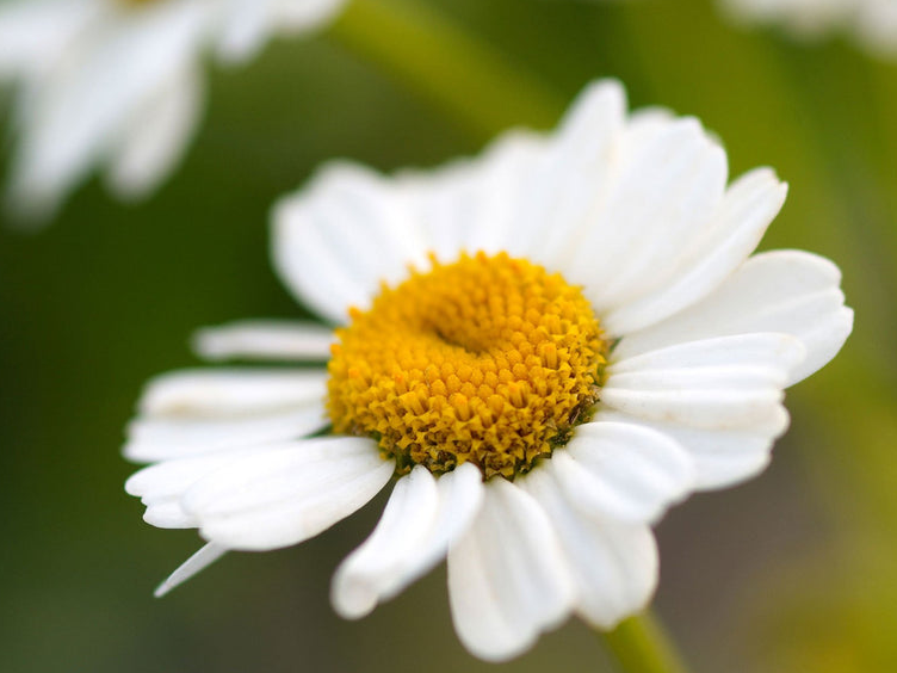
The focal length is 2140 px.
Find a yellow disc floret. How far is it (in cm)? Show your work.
Position in the image: (468, 368)
Edge pixels: (328, 391), (605, 343)
Apparent span = √((605 − 328)² + (391 − 343)²) = 281 px
Physical span ≈ 1.2 cm
Depth = focal length × physical span / apparent span = 2140 × 1.2 / 281 = 9.1 cm
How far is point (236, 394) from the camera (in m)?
0.098
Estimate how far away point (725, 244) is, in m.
0.089
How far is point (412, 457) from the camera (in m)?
0.090
